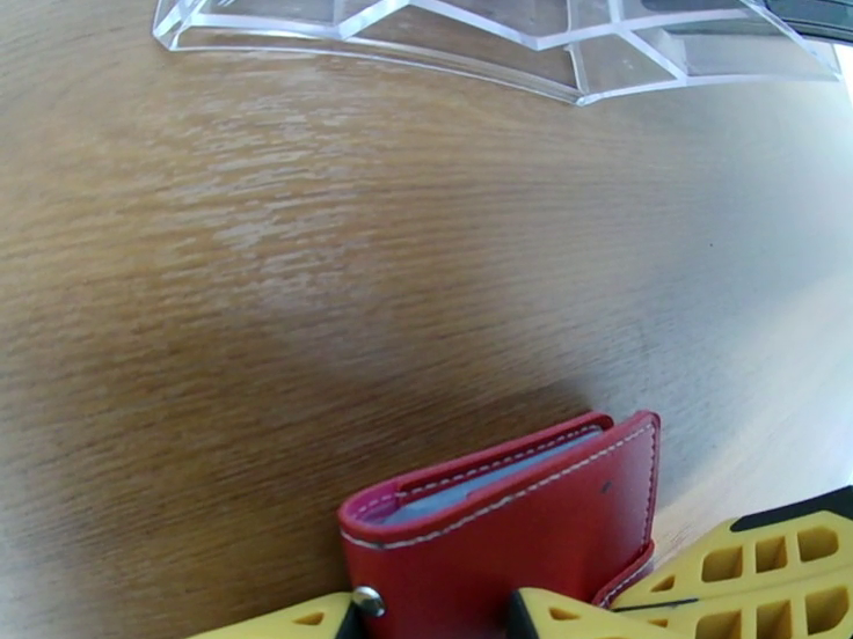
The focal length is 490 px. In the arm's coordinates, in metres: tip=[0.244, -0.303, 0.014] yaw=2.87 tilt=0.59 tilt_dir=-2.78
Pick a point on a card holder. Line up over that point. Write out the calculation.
Card holder: pixel (523, 519)
Where the gripper would land: (456, 601)
Gap right in the image ≈ 0.009 m
Gap up in the image ≈ 0.021 m
Image right, in the arm's axes = (cos(yaw), sin(yaw)) = (cos(2.87), sin(2.87)) = (-0.963, 0.268)
Image up, in the arm's axes = (-sin(yaw), cos(yaw)) = (-0.268, -0.963)
Move = gap right × image right + gap up × image up = 0.009 × (-0.963, 0.268) + 0.021 × (-0.268, -0.963) = (-0.014, -0.018) m
Goal = tip + move = (0.244, -0.303) + (-0.014, -0.018) = (0.230, -0.321) m
Length of the move = √((-0.014)² + (-0.018)²) = 0.023 m
Lined up before the move (within 0.02 m)? 0.023 ≥ 0.02, so no
